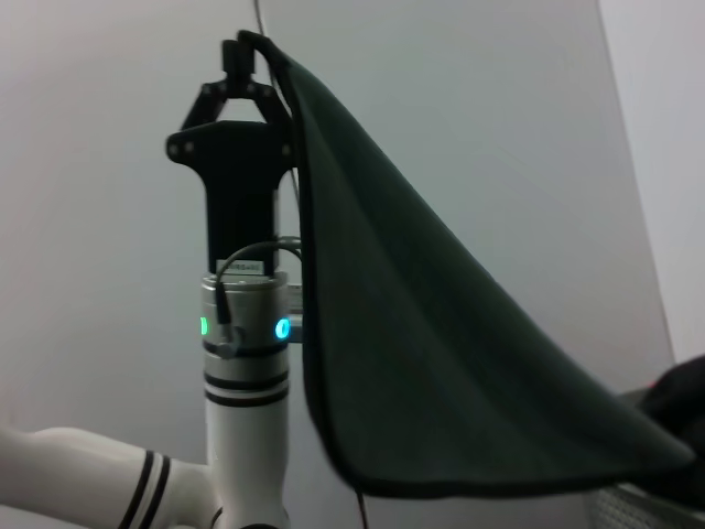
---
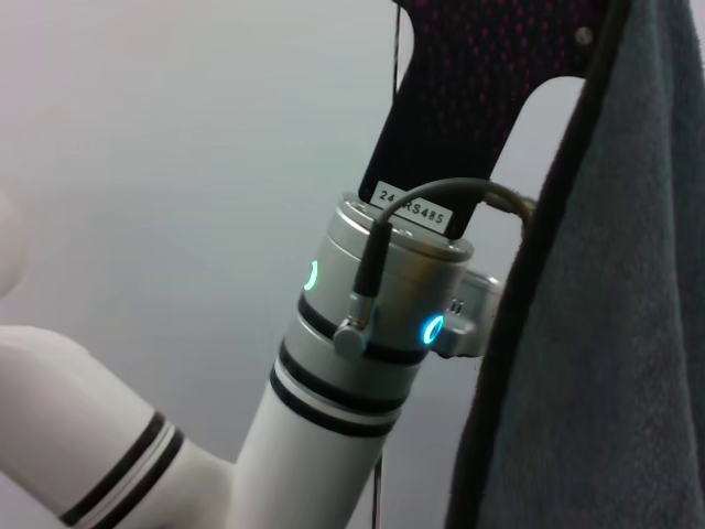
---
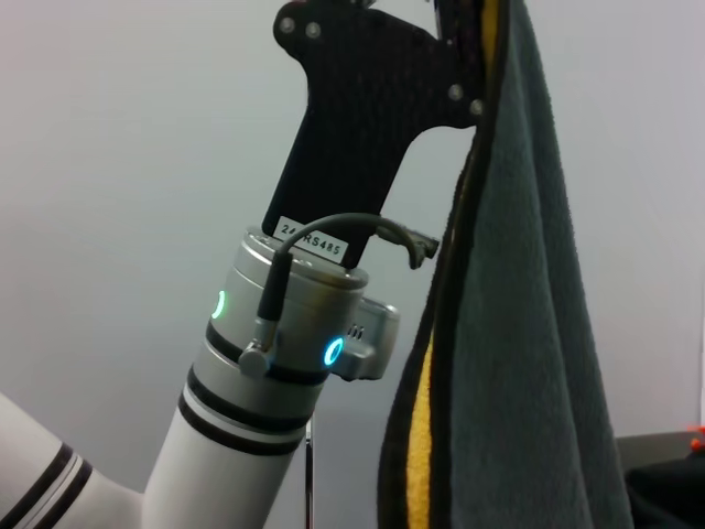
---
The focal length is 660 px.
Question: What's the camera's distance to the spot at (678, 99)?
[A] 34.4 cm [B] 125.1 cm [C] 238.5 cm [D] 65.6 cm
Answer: [D] 65.6 cm

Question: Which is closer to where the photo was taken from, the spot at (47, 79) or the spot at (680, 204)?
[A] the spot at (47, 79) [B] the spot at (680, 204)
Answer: [A] the spot at (47, 79)

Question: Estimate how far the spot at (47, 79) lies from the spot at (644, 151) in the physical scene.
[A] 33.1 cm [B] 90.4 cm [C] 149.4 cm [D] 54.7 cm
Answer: [D] 54.7 cm

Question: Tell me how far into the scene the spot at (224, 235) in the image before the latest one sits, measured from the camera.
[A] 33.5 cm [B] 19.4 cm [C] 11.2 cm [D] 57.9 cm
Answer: [D] 57.9 cm

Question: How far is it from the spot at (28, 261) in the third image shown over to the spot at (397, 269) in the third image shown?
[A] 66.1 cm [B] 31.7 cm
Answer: [B] 31.7 cm

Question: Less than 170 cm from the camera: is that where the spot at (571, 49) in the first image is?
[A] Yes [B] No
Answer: [A] Yes

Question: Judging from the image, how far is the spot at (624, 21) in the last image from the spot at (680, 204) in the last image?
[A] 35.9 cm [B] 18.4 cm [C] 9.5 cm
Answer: [B] 18.4 cm

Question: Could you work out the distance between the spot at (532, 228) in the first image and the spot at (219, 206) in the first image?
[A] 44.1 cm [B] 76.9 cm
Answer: [A] 44.1 cm

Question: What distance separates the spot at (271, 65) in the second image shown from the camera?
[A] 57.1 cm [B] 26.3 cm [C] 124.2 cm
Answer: [A] 57.1 cm

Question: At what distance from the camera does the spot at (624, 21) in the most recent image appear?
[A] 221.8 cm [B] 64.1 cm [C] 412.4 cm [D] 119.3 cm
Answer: [B] 64.1 cm

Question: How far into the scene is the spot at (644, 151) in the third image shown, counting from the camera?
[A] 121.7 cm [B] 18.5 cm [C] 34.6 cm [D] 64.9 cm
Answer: [D] 64.9 cm

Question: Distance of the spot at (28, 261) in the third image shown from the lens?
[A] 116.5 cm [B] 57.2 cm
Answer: [B] 57.2 cm

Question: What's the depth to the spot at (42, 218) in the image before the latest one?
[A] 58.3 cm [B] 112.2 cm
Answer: [A] 58.3 cm

